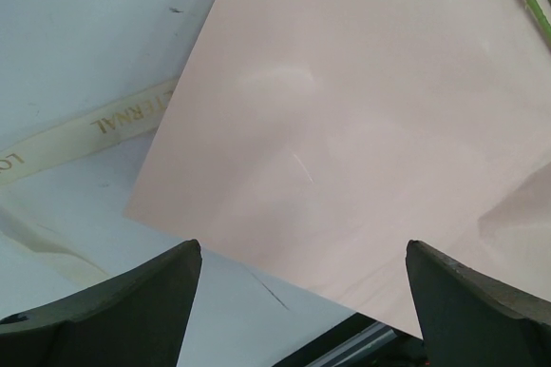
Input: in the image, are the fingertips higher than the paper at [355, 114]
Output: no
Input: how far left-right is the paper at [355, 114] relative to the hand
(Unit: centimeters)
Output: 3.5 centimeters right
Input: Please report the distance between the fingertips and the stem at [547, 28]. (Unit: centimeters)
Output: around 22.5 centimeters
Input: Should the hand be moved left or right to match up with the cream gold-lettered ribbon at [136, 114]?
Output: left
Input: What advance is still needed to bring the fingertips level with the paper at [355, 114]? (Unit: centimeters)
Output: around 12.3 centimeters
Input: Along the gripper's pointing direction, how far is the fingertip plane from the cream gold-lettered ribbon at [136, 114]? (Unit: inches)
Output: around 4.5 inches
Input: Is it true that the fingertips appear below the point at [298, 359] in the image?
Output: no
